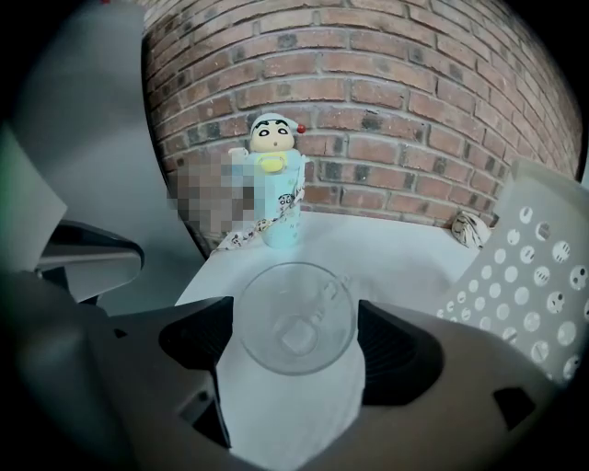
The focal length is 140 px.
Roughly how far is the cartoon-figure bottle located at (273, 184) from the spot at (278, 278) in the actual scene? 14.3 cm.
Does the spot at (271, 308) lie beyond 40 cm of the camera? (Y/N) N.
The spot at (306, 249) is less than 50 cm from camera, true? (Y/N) Y.
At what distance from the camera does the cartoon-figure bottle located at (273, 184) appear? 18.1 cm.
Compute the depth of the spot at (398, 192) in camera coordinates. 28.8 cm.
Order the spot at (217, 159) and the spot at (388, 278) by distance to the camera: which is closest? The spot at (388, 278).
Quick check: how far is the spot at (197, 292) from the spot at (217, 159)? 33.8 cm.
